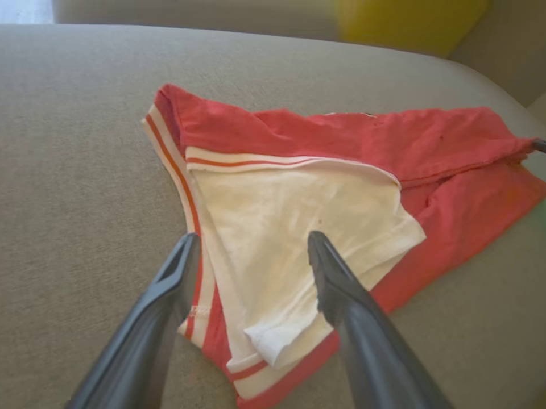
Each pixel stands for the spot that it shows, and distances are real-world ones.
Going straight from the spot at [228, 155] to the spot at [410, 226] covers 5 inches.
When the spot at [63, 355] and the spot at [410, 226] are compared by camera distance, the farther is the spot at [410, 226].
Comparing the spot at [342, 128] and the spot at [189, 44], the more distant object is the spot at [189, 44].
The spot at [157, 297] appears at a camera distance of 3 inches.
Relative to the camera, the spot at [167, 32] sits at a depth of 12 inches.
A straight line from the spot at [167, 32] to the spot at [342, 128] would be 9 inches long.
